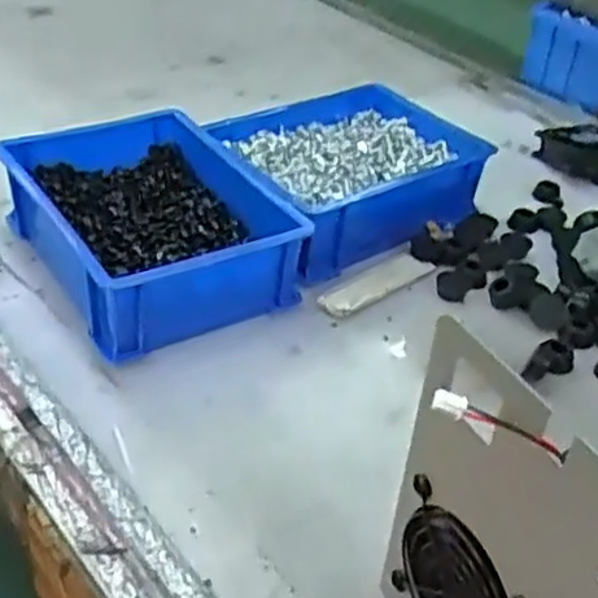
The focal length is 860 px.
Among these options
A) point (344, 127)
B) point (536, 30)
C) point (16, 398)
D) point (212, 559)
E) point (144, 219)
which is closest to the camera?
point (212, 559)

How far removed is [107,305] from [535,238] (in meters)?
0.352

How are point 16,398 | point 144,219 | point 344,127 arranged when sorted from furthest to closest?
point 344,127, point 144,219, point 16,398

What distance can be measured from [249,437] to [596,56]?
2.022ft

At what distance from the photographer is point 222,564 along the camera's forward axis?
42.1 cm

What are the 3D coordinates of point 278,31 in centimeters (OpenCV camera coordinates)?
(-2.5, -31.7, 101.6)

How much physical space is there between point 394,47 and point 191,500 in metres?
0.747

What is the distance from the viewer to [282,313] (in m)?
0.578

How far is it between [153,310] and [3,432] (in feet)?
0.350

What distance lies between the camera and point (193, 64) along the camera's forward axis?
0.932 m

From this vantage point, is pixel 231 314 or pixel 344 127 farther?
pixel 344 127

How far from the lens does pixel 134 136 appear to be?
65.6cm

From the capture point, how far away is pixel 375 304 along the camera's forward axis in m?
0.593

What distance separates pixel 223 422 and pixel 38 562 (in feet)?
0.401

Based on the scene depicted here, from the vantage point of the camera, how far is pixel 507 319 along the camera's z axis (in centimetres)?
59.2

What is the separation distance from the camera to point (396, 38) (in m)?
1.049

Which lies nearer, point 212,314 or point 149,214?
point 212,314

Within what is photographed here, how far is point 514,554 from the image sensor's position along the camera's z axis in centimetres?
30.3

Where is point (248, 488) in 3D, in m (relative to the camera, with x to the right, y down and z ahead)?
(-0.027, 0.100, 0.458)

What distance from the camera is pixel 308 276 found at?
60.4cm

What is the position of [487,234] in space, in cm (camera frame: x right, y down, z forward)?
(14.8, -5.1, 67.5)

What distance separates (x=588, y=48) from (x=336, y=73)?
291 millimetres

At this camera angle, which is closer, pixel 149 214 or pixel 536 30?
pixel 149 214
